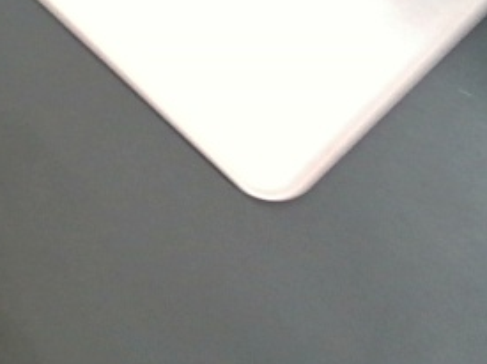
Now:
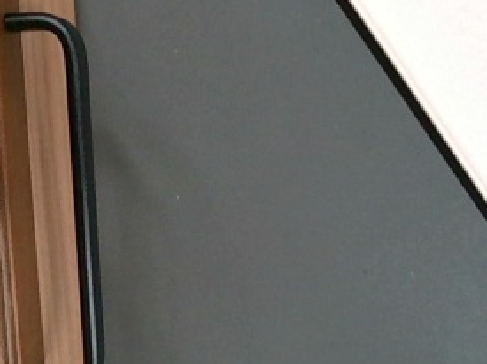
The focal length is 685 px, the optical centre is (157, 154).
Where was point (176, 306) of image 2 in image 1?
[15, 296]
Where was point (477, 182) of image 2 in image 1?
[212, 153]
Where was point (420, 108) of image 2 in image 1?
[158, 107]
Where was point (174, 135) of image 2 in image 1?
out of view
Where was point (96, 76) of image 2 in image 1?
out of view
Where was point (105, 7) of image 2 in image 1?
out of view
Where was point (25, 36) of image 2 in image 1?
out of view
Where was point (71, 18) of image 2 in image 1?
out of view
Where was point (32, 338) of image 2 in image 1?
out of view
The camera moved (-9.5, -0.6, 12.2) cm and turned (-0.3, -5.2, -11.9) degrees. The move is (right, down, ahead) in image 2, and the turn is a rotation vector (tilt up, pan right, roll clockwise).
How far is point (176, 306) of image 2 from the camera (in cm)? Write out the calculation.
In image 1: (15, 296)
Lens distortion: small
Without the rotation = (15, 296) rotated by (0.3, 5.2, 11.9) degrees = (53, 265)
Parallax in x = 53 - 176 = -123 px
Pixels from centre = 53 - 157 = -104 px
Depth = (focal length × move right - pixels from centre × move ahead) / parallax = (685 × (-9.5) - (-104) × 12.2) / (-123) = (-6507.5 - (-1268.8)) / (-123) = -5238.7 / (-123) = 42.6 cm
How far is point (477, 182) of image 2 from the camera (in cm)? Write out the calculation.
In image 1: (212, 153)
Lens distortion: small
Without the rotation = (212, 153) rotated by (0.3, 5.2, 11.9) degrees = (274, 167)
Parallax in x = 274 - 477 = -203 px
Pixels from centre = 274 - 157 = 117 px
Depth = (focal length × move right - pixels from centre × move ahead) / parallax = (685 × (-9.5) - 117 × 12.2) / (-203) = (-6507.5 - 1427.4) / (-203) = -7934.9 / (-203) = 39.1 cm
